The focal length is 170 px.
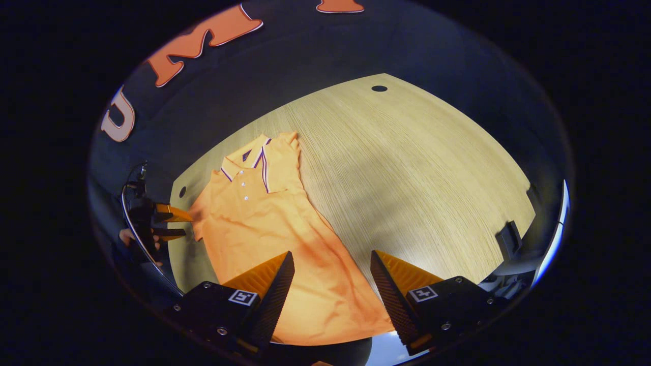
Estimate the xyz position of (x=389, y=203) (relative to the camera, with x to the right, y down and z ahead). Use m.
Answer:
(0.102, 0.030, 0.246)

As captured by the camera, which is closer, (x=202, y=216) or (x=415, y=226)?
(x=415, y=226)

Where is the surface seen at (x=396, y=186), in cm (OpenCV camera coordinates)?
(11.8, -0.1, 25.7)

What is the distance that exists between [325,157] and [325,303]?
0.304 m

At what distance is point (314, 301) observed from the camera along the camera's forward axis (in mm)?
193

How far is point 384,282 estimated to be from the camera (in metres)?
0.094

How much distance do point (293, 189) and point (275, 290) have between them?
0.230m

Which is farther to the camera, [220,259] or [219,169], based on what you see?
[219,169]

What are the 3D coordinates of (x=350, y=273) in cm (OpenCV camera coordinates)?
(3.5, 14.2, 20.5)

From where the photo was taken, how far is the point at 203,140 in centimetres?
47.0

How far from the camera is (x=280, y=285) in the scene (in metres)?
0.093

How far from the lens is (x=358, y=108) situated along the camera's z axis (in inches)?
15.49

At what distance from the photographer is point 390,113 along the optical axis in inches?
13.88

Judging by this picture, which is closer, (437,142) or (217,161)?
(437,142)

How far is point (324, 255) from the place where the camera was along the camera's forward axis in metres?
0.228

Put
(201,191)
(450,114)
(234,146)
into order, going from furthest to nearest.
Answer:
(234,146), (201,191), (450,114)

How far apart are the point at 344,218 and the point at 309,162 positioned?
15.4 cm

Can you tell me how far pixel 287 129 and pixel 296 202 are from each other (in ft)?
0.861

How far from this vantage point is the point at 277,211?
0.934ft

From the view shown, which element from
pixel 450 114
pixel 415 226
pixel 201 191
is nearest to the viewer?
pixel 415 226

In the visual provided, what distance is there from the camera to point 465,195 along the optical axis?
0.209m

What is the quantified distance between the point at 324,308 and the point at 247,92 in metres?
0.639

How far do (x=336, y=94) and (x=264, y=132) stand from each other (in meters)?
0.278
